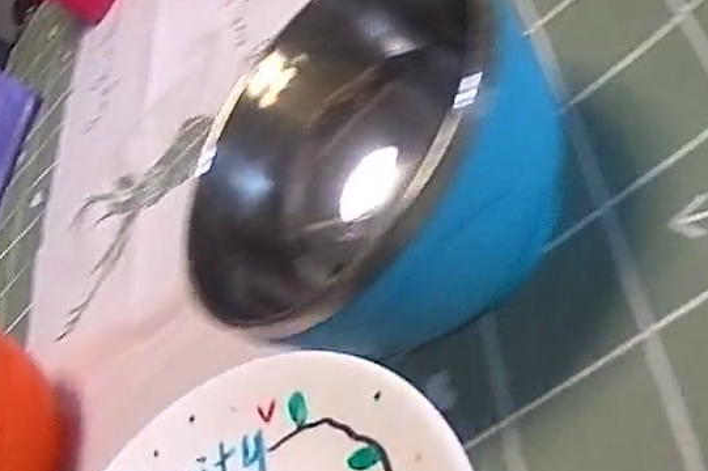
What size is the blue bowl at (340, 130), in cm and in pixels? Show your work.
Actual size ≈ 10.8 cm
Edges: (259, 335), (513, 14)
Apparent size = √((513 - 259)² + (335 - 14)²) = 409 px
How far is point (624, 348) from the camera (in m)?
0.263
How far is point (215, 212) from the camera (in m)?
0.314
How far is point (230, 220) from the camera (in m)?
0.314
